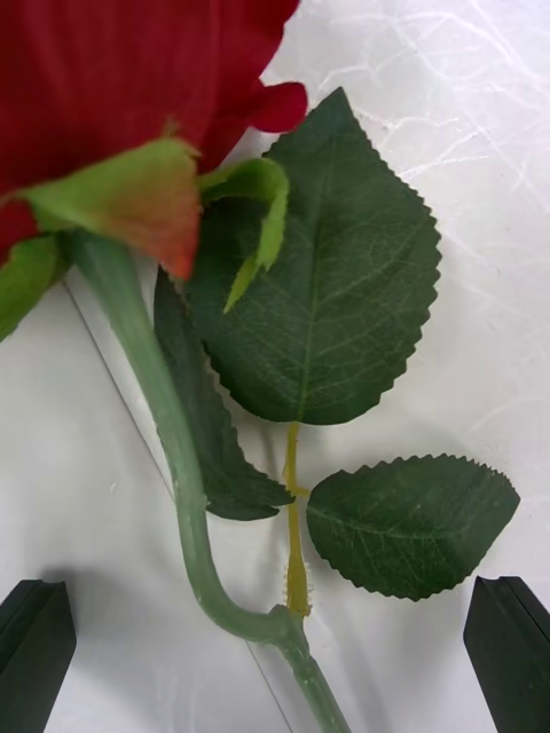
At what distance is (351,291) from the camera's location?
0.248 ft

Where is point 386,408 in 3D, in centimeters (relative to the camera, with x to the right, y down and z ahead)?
(2.6, 1.0, 10.3)

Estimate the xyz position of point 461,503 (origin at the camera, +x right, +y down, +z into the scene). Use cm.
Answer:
(3.9, 2.8, 9.2)

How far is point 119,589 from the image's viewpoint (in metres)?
0.102

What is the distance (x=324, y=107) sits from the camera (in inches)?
3.49

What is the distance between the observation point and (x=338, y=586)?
0.107 m

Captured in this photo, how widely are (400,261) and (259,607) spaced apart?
0.276 ft

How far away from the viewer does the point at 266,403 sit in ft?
0.264

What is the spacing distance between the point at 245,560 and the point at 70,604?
0.041 metres

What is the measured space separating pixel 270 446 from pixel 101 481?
0.038m

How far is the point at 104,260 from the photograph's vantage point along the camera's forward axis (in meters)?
0.083

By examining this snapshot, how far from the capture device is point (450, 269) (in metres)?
0.101

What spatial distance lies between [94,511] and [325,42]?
113 mm

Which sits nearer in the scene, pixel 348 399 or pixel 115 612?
pixel 348 399

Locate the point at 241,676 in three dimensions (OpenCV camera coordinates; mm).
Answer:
(-8, 75, 107)

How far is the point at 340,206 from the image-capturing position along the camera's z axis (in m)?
0.080

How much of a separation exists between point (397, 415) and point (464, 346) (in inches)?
0.88

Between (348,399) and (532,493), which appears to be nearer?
(348,399)

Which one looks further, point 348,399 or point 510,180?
point 510,180

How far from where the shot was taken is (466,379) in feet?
0.343

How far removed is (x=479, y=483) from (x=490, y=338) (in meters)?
0.034
